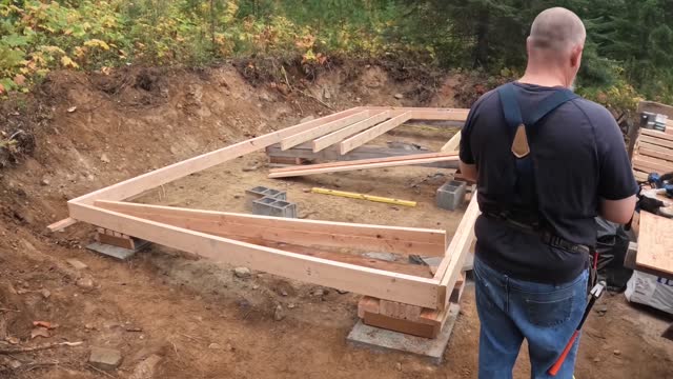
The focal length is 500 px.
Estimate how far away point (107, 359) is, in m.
3.277
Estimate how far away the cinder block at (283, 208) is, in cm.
540.6
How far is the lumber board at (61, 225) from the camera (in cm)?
473.4
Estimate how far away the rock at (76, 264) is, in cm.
441.8
